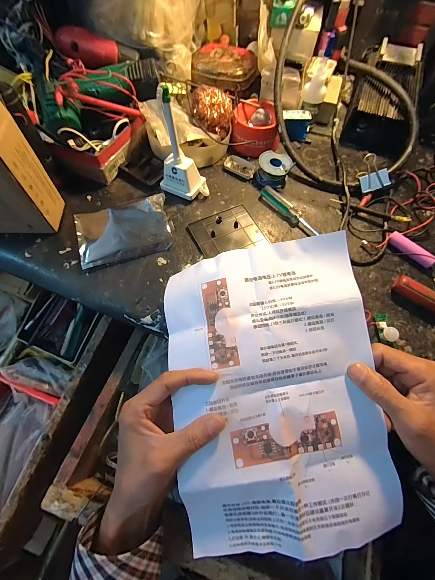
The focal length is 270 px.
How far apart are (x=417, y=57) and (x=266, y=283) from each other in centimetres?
52.6

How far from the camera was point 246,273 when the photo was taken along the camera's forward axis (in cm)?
28.3

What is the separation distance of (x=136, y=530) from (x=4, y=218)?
15.30 inches

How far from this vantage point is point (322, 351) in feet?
0.879

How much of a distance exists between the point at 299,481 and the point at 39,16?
0.696 metres

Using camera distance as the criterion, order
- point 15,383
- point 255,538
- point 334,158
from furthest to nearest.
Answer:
point 334,158 → point 15,383 → point 255,538

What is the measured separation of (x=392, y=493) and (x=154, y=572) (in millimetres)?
240

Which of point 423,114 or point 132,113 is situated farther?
point 423,114

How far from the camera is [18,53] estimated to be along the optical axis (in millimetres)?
434

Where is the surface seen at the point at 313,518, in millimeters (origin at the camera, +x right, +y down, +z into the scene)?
(88, 209, 244)

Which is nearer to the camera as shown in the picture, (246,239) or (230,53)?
(246,239)

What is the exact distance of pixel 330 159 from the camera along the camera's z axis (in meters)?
0.467

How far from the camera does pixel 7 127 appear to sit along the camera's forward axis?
27.7 cm

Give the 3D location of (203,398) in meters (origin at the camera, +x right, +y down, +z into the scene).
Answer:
(-0.014, 0.105, 0.258)

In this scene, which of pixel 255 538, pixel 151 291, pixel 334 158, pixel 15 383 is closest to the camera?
pixel 255 538

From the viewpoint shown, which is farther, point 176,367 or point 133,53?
point 133,53

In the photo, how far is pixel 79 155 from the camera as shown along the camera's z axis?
38.3cm

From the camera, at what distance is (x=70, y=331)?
1.361 ft

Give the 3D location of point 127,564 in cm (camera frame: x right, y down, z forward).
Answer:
(-7.8, 23.8, 23.2)

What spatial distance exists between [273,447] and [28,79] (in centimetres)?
58.4

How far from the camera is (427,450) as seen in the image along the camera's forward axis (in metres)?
0.231

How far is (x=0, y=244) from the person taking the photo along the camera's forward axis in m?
0.372

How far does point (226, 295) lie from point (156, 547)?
0.835 ft
